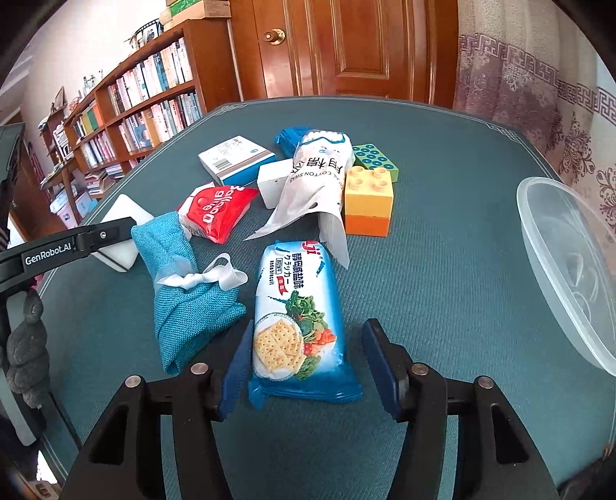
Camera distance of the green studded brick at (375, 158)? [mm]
About 213 mm.
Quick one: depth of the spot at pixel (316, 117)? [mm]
About 346 mm.
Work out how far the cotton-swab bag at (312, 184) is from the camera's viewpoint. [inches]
About 5.5 in.
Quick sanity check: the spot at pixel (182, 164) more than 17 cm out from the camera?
Yes.
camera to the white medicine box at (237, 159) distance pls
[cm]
About 23.3 cm.
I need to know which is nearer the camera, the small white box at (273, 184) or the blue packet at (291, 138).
The small white box.
